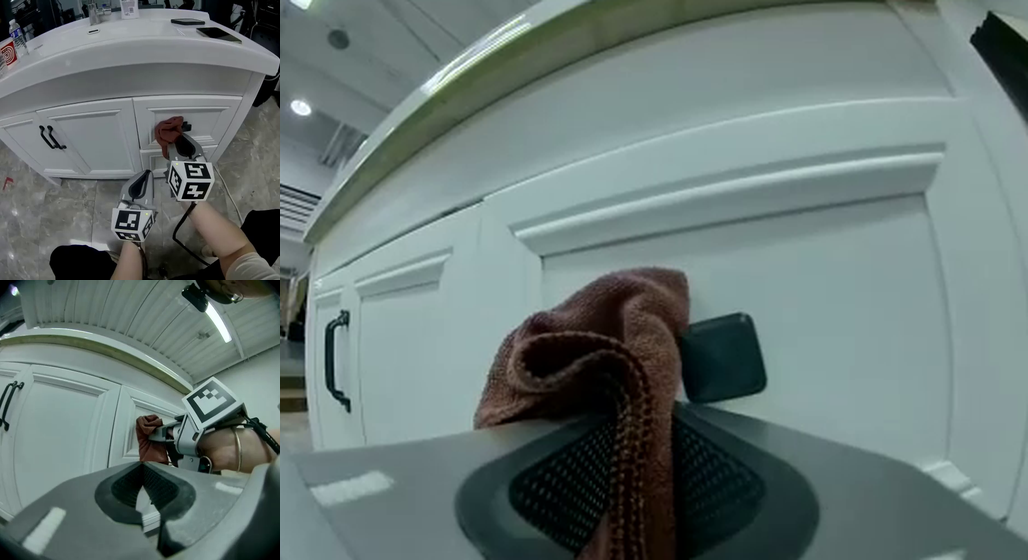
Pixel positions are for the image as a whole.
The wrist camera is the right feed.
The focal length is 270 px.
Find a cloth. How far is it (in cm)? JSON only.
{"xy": [601, 397], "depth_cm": 9.5}
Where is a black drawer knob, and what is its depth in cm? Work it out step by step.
Position in the image: (724, 353)
Endpoints: (711, 319), (730, 399)
Size in pixels = √((730 − 711)² + (399 − 319)²) = 82 px
Physical size ≈ 3.1 cm
Distance = focal length × physical size ÷ size in pixels = 270 × 3.1 ÷ 82 = 10.2 cm
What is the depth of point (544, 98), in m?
0.170
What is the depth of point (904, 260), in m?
0.092
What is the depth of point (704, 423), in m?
0.090
